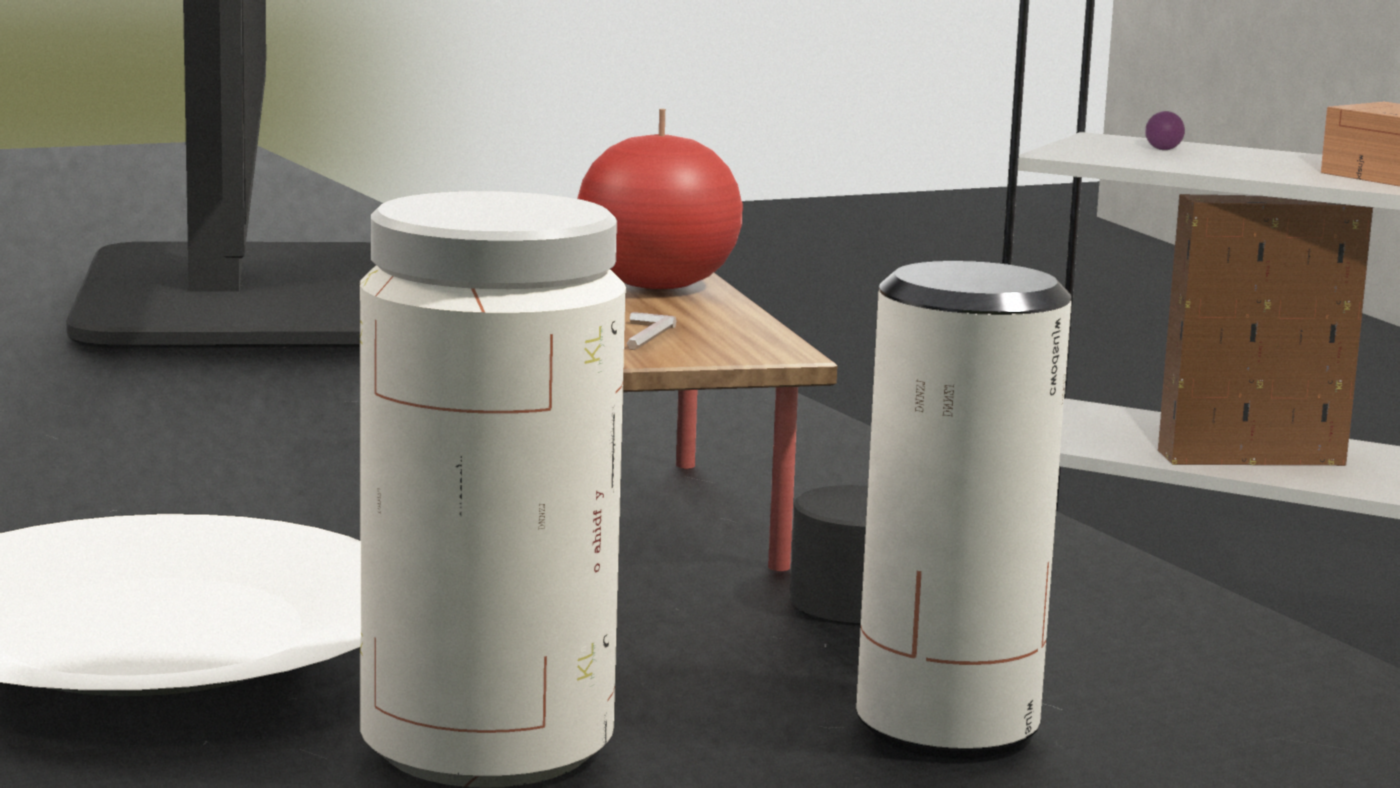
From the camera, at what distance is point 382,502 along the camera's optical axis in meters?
0.627

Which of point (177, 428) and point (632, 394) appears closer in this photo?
point (177, 428)

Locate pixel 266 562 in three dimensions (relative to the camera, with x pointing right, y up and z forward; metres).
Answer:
(-0.144, -0.056, 0.789)

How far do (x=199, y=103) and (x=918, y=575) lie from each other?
631mm

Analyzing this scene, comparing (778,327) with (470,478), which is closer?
(470,478)

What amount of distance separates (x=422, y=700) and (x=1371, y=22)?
14.973 ft

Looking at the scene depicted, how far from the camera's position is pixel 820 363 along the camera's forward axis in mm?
801

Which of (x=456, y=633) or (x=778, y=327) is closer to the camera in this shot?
(x=456, y=633)

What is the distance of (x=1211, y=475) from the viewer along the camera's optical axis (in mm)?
2491

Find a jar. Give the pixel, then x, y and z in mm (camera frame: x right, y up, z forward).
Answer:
(490,485), at (-54, -24, 614)

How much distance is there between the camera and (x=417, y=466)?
2.023ft

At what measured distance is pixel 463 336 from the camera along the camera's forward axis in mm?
604

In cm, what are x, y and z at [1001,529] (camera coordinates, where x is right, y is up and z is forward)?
(8.3, -3.7, 65.2)

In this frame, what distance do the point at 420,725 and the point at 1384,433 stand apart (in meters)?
3.575

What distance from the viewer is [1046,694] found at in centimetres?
72.2

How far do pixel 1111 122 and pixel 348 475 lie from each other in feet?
16.973

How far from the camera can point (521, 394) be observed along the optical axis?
0.609m

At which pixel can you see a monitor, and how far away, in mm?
(213,286), 1197 mm

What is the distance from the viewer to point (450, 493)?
615 millimetres
